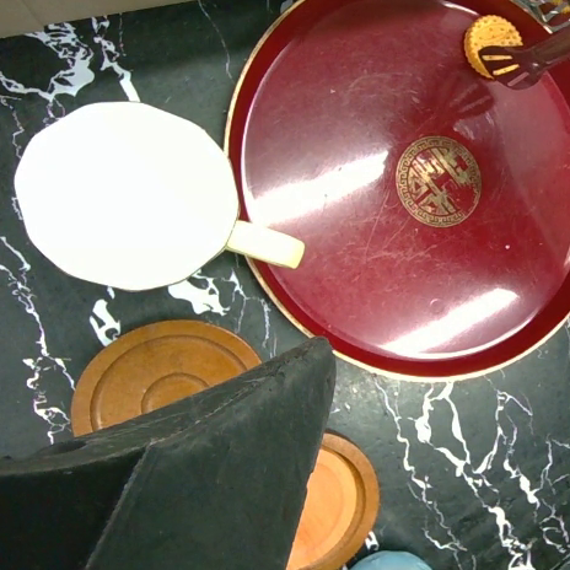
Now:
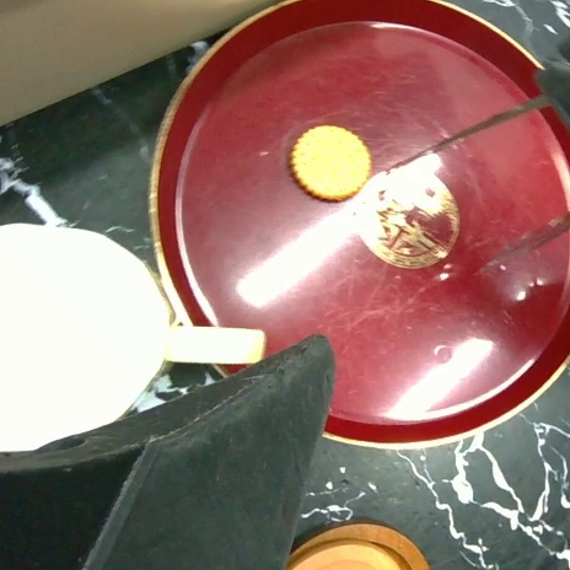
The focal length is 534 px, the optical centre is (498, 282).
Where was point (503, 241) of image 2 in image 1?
[513, 224]
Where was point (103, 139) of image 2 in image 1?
[199, 42]
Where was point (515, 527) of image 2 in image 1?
[459, 475]
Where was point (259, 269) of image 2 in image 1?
[301, 189]
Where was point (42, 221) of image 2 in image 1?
[130, 98]
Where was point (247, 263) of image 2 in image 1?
[293, 181]
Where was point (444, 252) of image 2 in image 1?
[460, 219]
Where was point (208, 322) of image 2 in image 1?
[249, 220]
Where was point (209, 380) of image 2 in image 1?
[234, 273]
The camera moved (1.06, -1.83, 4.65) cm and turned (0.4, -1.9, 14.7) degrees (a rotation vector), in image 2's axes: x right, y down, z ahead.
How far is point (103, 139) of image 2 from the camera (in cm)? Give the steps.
In image 1: (199, 42)
Lens distortion: too large to triangulate
Depth ≈ 29.9 cm
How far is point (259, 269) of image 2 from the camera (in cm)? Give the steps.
In image 1: (301, 189)
Lens distortion: small
Without the rotation = (301, 189) rotated by (-0.4, 1.9, -14.7) degrees = (304, 244)
Shift in x = 304 - 259 = 45 px
Pixels from centre = 304 - 498 = -194 px
Depth = (focal length × move right - pixels from centre × move ahead) / shift = (534 × 1.06 - (-194) × 4.65) / 45 = (566.04 - (-902.1)) / 45 = 1468.14 / 45 = 32.6 cm
